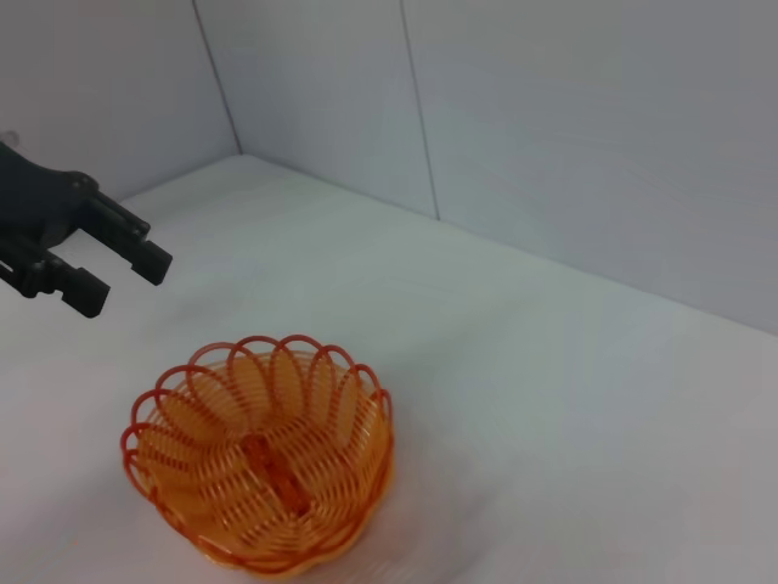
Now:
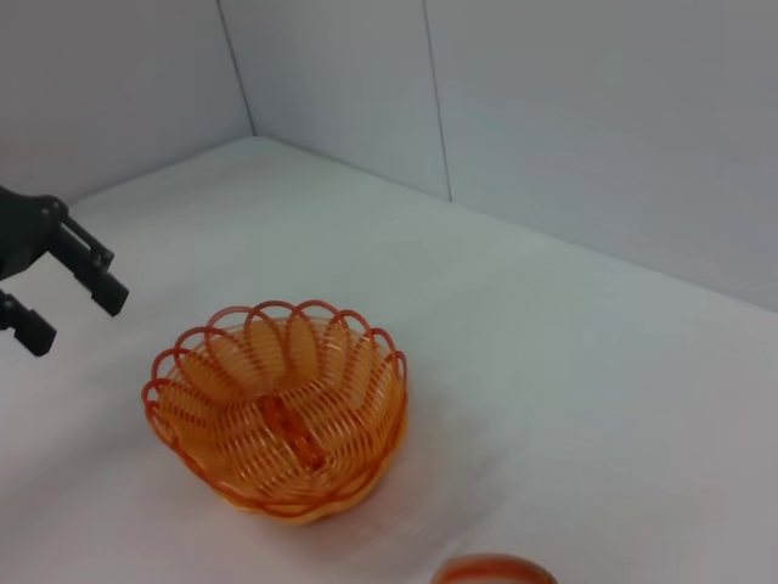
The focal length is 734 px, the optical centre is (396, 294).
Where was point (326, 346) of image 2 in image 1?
[311, 381]
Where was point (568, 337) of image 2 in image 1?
[558, 365]
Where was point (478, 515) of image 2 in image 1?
[468, 561]
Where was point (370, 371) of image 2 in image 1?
[355, 409]
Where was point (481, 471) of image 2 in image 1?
[471, 512]
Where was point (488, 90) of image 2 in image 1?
[471, 111]
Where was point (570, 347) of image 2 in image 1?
[561, 375]
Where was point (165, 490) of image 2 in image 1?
[148, 539]
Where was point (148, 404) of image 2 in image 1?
[127, 453]
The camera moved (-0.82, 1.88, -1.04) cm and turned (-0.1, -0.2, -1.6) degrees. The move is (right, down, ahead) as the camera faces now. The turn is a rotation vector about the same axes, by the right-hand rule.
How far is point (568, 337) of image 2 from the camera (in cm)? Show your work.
Match in image 1: (558, 365)
Lens distortion: small
Corrected for the turn = (558, 365) rotated by (0.1, 0.2, 1.6) degrees = (559, 368)
Shift in y = 368 - 337 = 31 px
Pixels from centre = 368 - 294 = 74 px
Depth = (focal length * move down - pixels from centre * move ahead) / shift = (734 * 1.88 - 74 * (-1.04)) / 31 = (1379.92 - (-76.96)) / 31 = 1456.88 / 31 = 47.0 cm
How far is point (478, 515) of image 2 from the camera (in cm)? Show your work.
Match in image 1: (468, 561)
Lens distortion: small
Corrected for the turn = (468, 561) rotated by (0.1, 0.2, 1.6) degrees = (463, 562)
Shift in y = 562 - 515 = 47 px
Pixels from centre = 562 - 294 = 268 px
Depth = (focal length * move down - pixels from centre * move ahead) / shift = (734 * 1.88 - 268 * (-1.04)) / 47 = (1379.92 - (-278.72)) / 47 = 1658.64 / 47 = 35.3 cm
